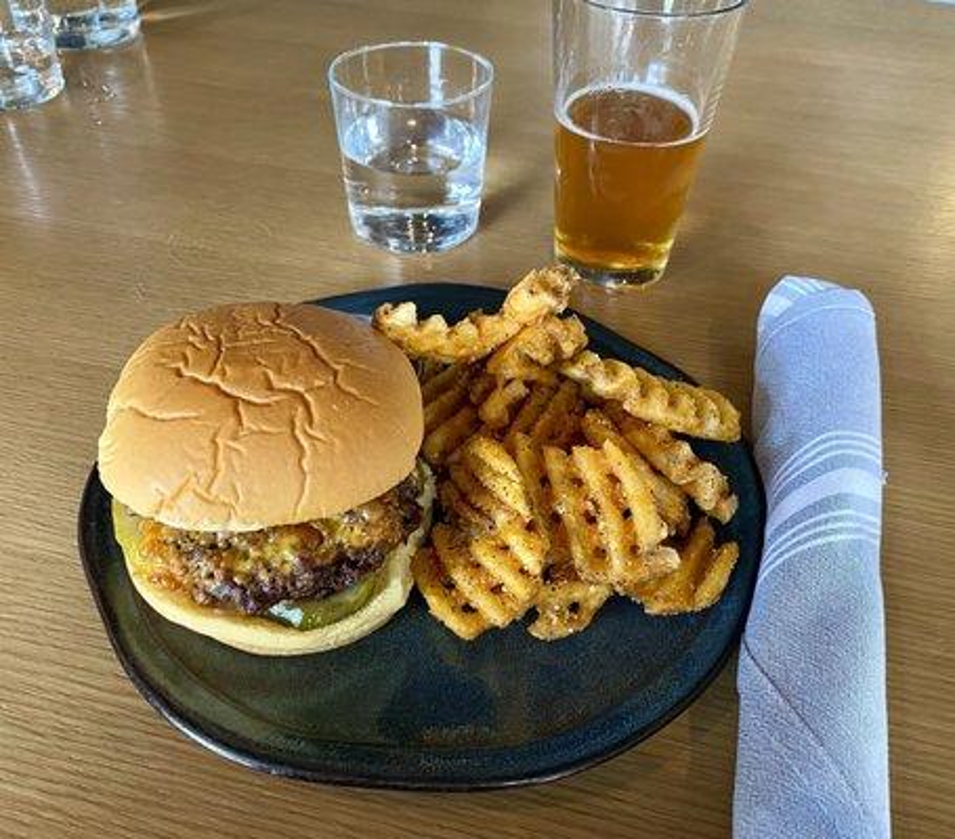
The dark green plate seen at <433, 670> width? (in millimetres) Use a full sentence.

From the image, the width of the dark green plate seen at <433, 670> is estimated at 219 mm.

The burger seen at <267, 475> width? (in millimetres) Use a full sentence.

From the image, the width of the burger seen at <267, 475> is estimated at 114 mm.

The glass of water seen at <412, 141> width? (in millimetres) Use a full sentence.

From the image, the width of the glass of water seen at <412, 141> is estimated at 73 mm.

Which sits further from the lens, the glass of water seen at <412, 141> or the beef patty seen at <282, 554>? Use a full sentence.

Ranking the beef patty seen at <282, 554> and the glass of water seen at <412, 141> by depth, the farther comes out as the glass of water.

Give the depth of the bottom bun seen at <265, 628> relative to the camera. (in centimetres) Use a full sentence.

The distance from the camera to the bottom bun seen at <265, 628> is 52.5 cm.

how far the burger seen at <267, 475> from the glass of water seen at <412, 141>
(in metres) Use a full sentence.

The vector from the burger seen at <267, 475> to the glass of water seen at <412, 141> has a length of 0.266 m.

